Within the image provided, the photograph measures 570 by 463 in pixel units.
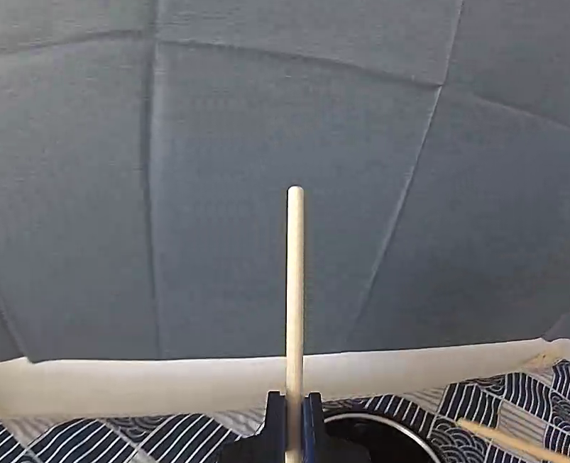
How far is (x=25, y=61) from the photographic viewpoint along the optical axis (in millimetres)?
231

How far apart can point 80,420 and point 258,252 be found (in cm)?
22.8

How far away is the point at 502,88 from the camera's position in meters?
0.313

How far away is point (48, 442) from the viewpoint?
1.039 ft

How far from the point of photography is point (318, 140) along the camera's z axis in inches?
12.25

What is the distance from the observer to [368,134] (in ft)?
1.039

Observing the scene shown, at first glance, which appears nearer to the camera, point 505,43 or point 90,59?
point 90,59

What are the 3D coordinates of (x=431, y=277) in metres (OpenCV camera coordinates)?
(0.148, 0.044, 0.423)

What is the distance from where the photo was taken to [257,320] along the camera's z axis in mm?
409

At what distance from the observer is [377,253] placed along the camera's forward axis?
38.7cm

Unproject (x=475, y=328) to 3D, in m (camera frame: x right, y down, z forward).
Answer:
(0.240, 0.116, 0.501)

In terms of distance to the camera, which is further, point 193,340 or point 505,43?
point 193,340

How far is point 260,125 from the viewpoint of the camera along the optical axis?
0.296m

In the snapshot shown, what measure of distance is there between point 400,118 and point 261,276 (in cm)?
17.5

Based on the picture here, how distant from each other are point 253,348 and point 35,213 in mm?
252

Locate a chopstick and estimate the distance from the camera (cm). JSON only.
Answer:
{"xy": [294, 377], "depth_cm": 11.9}

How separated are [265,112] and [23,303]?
0.264 m

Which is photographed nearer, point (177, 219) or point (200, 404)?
point (177, 219)
